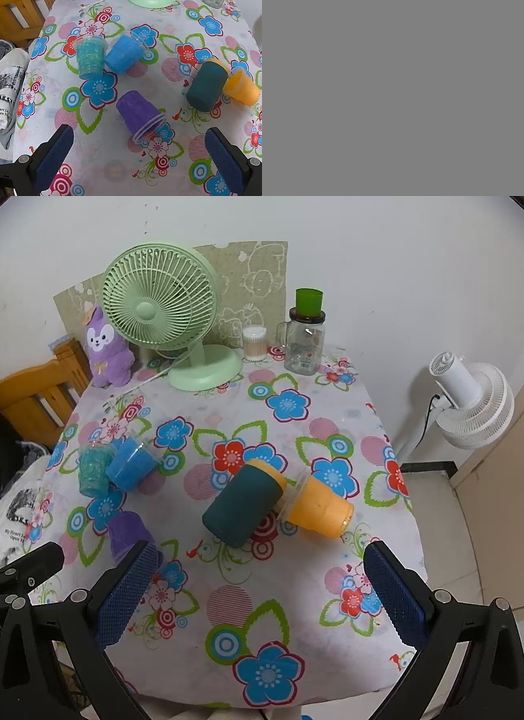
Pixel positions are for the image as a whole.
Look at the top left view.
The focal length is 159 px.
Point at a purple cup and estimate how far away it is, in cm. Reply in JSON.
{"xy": [137, 116], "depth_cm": 25.6}
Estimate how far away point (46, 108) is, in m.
0.318
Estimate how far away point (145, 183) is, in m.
0.261
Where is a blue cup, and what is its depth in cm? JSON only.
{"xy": [123, 54], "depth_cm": 31.6}
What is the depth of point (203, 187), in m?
0.253
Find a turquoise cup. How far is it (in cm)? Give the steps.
Position in the image: (89, 56)
Edges: (76, 58), (104, 57)
Apparent size = √((104 − 76)² + (58 − 57)²) = 28 px
True size ≈ 5.9 cm
Depth = focal length × true size / apparent size = 159 × 5.9 / 28 = 33.5 cm
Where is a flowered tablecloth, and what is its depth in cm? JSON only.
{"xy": [110, 168], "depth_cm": 27.2}
